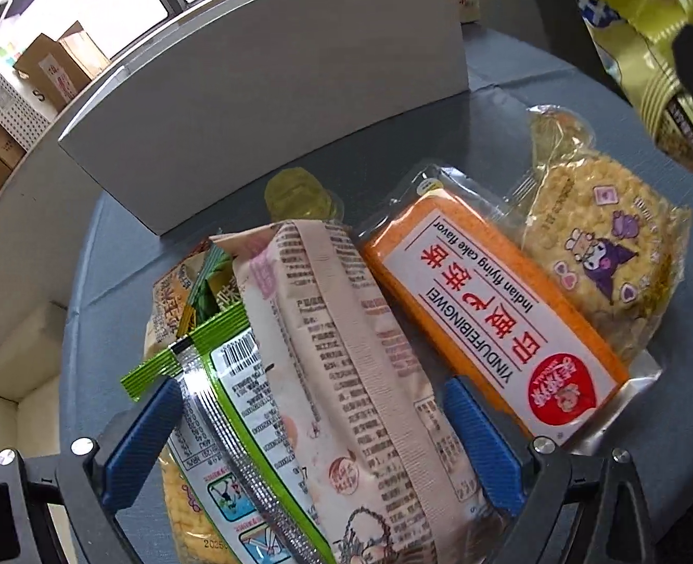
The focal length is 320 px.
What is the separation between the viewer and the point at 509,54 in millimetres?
230

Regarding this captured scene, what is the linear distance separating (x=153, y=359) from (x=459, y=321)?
127 mm

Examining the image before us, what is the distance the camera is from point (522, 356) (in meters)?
0.10

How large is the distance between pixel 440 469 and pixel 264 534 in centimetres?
6.3

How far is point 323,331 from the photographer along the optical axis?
0.326 ft

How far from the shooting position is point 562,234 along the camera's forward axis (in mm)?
117

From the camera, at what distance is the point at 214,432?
98mm

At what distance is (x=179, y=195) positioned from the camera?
0.683ft

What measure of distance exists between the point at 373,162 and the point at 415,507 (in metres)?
0.19

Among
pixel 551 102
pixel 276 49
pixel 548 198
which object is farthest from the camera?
pixel 551 102

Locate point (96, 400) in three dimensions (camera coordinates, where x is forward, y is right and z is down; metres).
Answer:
(0.169, -0.181, 0.088)

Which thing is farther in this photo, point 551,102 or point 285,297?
point 551,102

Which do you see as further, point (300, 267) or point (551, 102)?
point (551, 102)

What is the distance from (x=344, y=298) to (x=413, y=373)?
34 millimetres

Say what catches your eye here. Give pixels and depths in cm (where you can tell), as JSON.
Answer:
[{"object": "yellow noodle bag", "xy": [601, 253]}, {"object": "orange cake pack", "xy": [487, 321], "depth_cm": 11.4}, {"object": "pink packet", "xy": [346, 373], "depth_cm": 9.3}, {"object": "small cup", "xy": [297, 193], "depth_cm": 17.0}, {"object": "green packet", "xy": [237, 451], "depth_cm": 9.5}]

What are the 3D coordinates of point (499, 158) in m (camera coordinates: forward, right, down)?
(0.173, 0.097, -0.076)

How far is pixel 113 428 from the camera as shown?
66 millimetres

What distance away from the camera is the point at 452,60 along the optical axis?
7.37 inches
